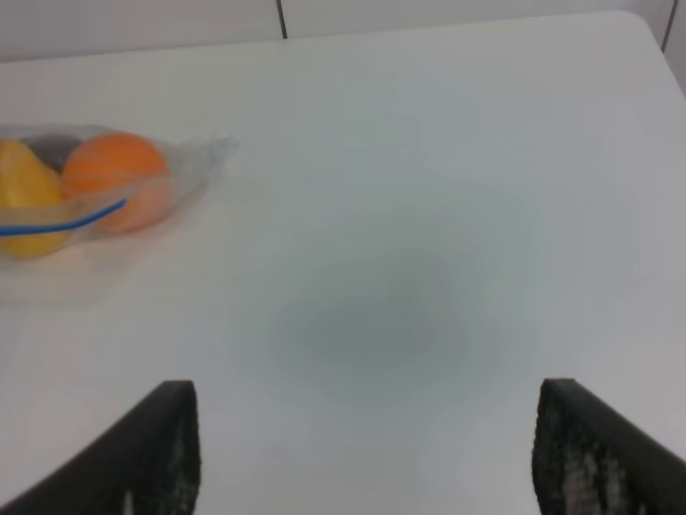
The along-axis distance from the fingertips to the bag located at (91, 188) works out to 37.2 cm.
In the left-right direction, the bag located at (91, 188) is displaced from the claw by 19.0 cm left.
